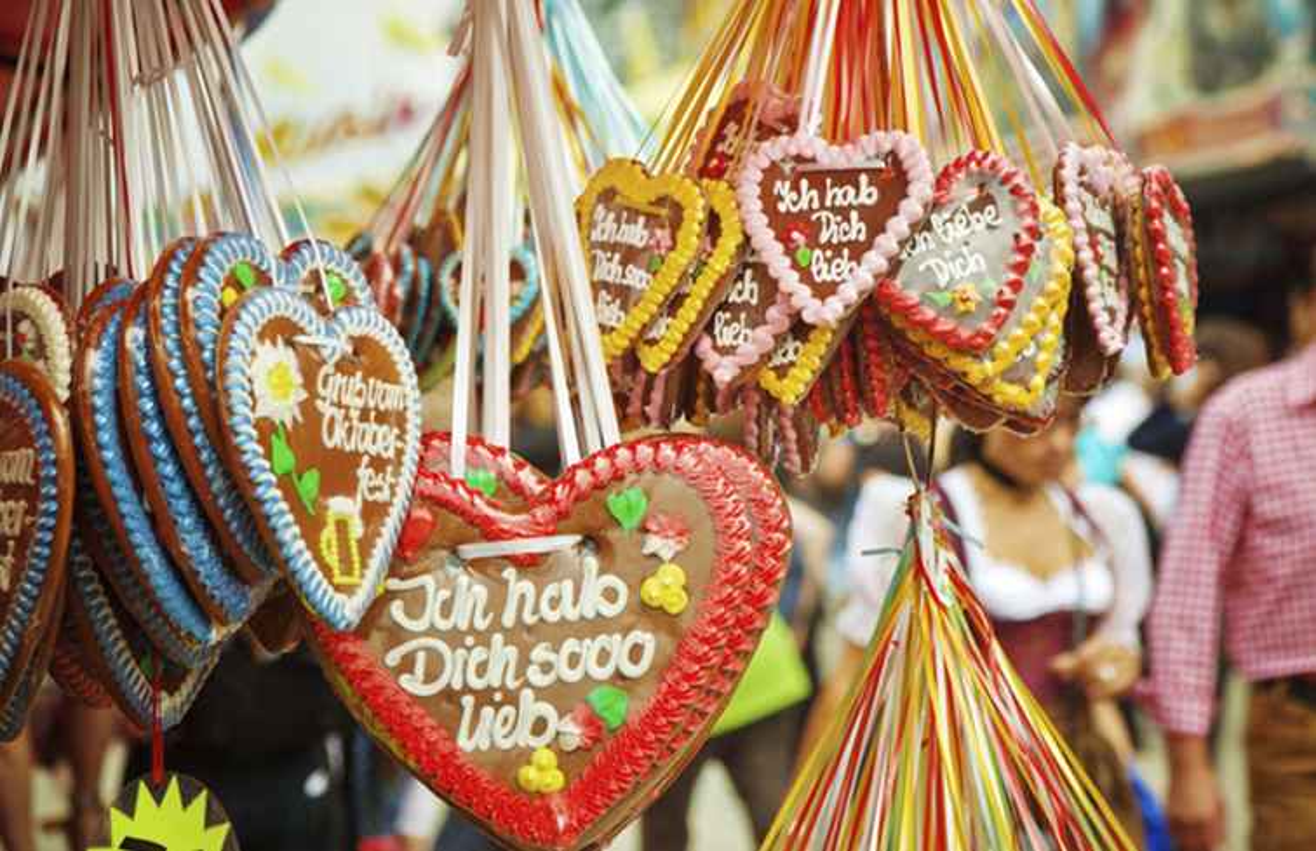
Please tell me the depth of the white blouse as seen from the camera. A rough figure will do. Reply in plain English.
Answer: The depth at the white blouse is 3.4 metres.
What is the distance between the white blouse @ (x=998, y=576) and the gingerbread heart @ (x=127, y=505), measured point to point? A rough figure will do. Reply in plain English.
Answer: A straight line from the white blouse @ (x=998, y=576) to the gingerbread heart @ (x=127, y=505) would be 2.1 metres long.
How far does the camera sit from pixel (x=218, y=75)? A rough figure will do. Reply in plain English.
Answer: Pixel (x=218, y=75) sits 1.7 metres from the camera.
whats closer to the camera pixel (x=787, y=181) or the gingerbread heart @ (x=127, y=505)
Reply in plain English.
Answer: Pixel (x=787, y=181) and the gingerbread heart @ (x=127, y=505) differ in depth, and the closer of them is the gingerbread heart @ (x=127, y=505).
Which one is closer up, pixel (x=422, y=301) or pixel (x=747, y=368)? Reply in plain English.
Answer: Of pixel (x=422, y=301) and pixel (x=747, y=368), nearest the camera position is pixel (x=747, y=368).
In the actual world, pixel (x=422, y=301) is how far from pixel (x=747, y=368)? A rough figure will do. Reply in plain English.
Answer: The segment joining pixel (x=422, y=301) and pixel (x=747, y=368) has a length of 0.6 metres.
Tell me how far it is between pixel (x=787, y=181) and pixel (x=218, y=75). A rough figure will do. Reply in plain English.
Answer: Measured in 3D, the distance from pixel (x=787, y=181) to pixel (x=218, y=75) is 0.4 metres.
